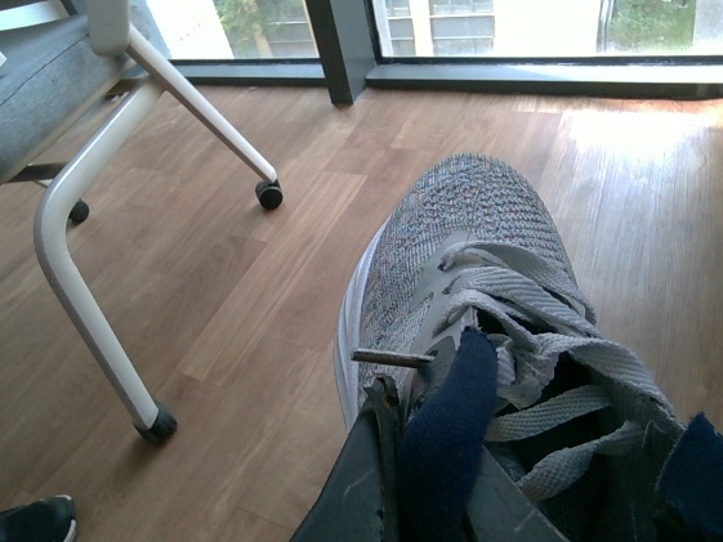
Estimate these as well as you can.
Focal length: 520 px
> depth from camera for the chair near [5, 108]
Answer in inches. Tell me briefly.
Somewhere near 21.7 inches.
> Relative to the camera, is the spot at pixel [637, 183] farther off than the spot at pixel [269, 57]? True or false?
false
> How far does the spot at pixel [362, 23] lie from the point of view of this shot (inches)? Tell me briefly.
Around 50.0 inches.
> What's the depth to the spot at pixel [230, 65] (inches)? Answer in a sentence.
It's roughly 64.9 inches from the lens.
